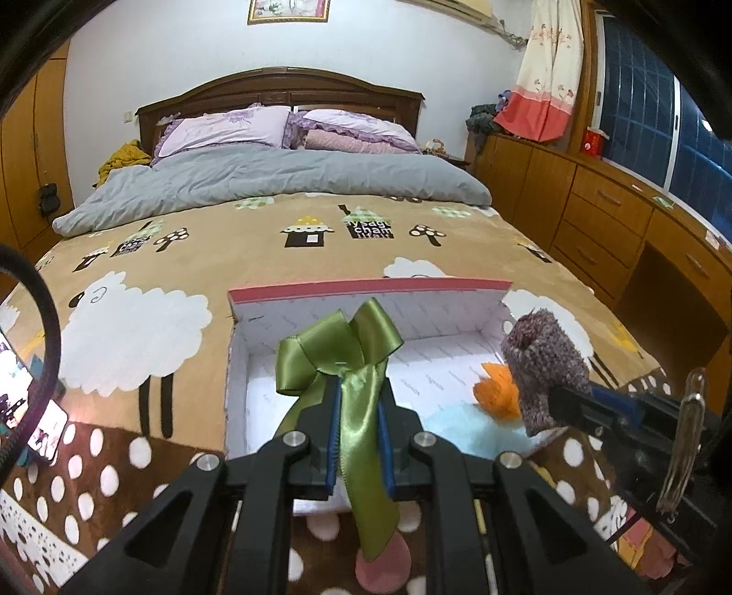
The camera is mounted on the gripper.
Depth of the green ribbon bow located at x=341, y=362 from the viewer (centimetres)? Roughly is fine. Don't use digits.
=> twelve centimetres
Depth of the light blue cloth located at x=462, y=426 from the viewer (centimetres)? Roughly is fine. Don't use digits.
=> twenty-one centimetres
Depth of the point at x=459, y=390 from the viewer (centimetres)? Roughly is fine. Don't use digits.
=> twenty-six centimetres
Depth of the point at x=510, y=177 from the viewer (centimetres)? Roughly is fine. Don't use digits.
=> one hundred forty-seven centimetres
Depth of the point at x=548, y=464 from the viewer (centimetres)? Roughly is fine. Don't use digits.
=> twenty centimetres
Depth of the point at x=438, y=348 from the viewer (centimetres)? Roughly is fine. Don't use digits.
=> thirty centimetres
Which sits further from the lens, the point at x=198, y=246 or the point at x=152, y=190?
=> the point at x=152, y=190
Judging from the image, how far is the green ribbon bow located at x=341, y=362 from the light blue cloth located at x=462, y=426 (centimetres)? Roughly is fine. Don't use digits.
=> fifteen centimetres
